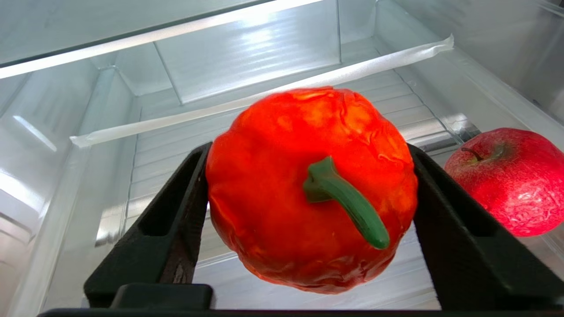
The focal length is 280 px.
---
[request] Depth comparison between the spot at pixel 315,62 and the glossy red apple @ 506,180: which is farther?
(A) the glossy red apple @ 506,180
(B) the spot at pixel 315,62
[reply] B
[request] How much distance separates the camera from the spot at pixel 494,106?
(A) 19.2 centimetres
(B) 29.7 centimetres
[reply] B
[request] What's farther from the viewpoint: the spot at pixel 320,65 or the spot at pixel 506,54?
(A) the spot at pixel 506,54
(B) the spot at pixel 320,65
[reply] B
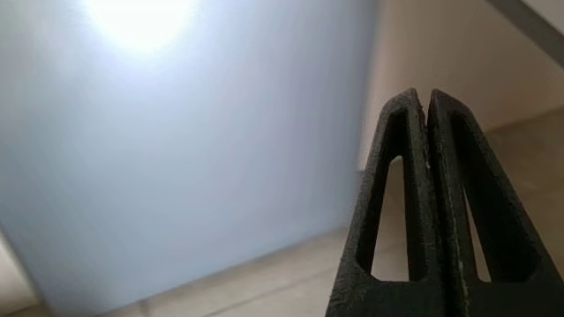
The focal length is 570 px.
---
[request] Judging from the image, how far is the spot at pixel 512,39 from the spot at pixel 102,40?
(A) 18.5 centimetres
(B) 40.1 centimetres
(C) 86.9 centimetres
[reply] C
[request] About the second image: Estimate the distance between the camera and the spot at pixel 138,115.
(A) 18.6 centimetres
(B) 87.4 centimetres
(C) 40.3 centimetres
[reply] B
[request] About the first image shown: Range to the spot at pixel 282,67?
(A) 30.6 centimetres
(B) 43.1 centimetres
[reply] B
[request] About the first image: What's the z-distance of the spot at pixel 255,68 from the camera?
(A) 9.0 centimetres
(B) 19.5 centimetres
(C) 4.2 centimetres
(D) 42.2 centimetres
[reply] D
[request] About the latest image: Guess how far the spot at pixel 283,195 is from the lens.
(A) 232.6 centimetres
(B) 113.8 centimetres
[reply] B
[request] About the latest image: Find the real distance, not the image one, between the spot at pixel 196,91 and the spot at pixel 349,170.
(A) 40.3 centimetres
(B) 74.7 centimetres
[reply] A
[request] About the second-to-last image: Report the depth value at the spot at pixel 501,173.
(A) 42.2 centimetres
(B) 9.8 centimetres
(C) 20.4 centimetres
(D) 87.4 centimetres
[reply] C
